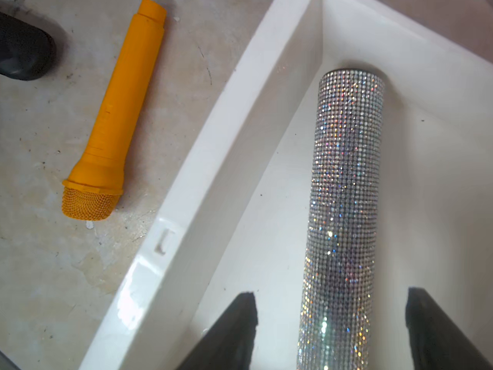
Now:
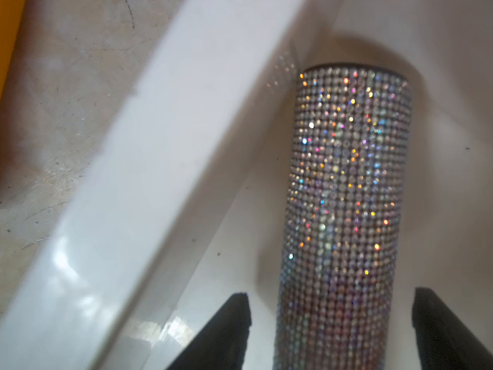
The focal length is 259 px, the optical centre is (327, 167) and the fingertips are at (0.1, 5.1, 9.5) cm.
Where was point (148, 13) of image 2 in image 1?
[220, 74]
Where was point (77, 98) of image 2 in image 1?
[174, 133]
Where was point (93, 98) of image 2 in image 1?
[184, 133]
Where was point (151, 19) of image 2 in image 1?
[222, 77]
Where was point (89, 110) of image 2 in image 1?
[181, 141]
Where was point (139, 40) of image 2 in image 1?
[213, 92]
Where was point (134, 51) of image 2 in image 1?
[210, 99]
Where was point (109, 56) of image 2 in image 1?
[195, 104]
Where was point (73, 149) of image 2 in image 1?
[169, 168]
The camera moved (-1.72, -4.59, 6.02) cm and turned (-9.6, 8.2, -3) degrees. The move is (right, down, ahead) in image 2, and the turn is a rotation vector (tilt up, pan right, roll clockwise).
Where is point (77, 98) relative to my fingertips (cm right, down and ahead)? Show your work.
Match in image 1: (174, 133)
Lens distortion: small
Without the rotation = (174, 133) rotated by (9.6, -8.2, 3) degrees = (114, 71)
Shift in x = 114 − 77 = 37 px
Pixels from centre = 114 − 327 = -213 px
Depth = (focal length × move right − pixels from centre × move ahead) ÷ shift = (259 × (-1.72) − (-213) × 6.02) ÷ 37 = (-445.48 − (-1282.26)) ÷ 37 = 836.78 ÷ 37 = 22.6 cm
Right of the camera ≈ -22.0 cm
Down from the camera ≈ -5.6 cm
Offset = (right, down, depth) − fingertips = (-22.0, -5.6, 22.6) − (0.1, 5.1, 9.5) = (-22.1, -10.7, 13.1) cm
Between the fingers? no
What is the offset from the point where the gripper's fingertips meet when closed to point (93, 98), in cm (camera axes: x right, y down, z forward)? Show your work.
Match in image 1: (184, 133)
Lens distortion: small
Without the rotation = (184, 133) rotated by (9.6, -8.2, 3) degrees = (127, 72)
Shift in x = 127 − 93 = 34 px
Pixels from centre = 127 − 327 = -200 px
Depth = (focal length × move right − pixels from centre × move ahead) ÷ shift = (259 × (-1.72) − (-200) × 6.02) ÷ 34 = (-445.48 − (-1204)) ÷ 34 = 758.52 ÷ 34 = 22.3 cm
Right of the camera ≈ -20.3 cm
Down from the camera ≈ -5.5 cm
Offset = (right, down, depth) − fingertips = (-20.3, -5.5, 22.3) − (0.1, 5.1, 9.5) = (-20.4, -10.6, 12.8) cm
Between the fingers? no
